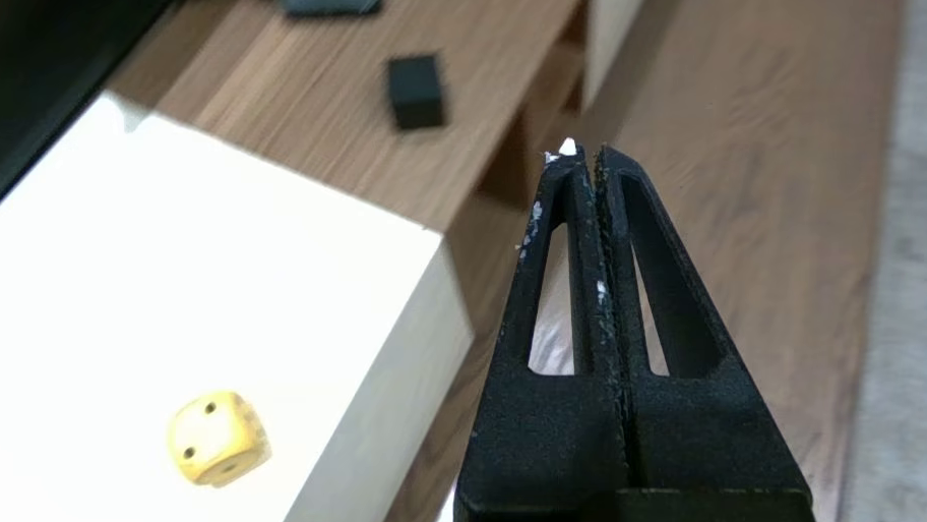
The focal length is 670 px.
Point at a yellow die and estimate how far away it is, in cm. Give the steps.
Location: (219, 440)
Edge pixels: (193, 400), (237, 477)
Apparent size = √((237 − 193)² + (477 − 400)²) = 89 px
Real size ≈ 6.2 cm
Distance = focal length × real size ÷ apparent size = 670 × 6.2 ÷ 89 = 46.7 cm
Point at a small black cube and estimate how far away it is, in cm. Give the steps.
Location: (415, 93)
Edge pixels: (410, 56), (419, 128)
Apparent size = √((419 − 410)² + (128 − 56)²) = 73 px
Real size ≈ 6.1 cm
Distance = focal length × real size ÷ apparent size = 670 × 6.1 ÷ 73 = 56.0 cm
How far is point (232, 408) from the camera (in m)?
0.45
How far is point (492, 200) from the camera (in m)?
0.86
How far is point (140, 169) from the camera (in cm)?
58.9
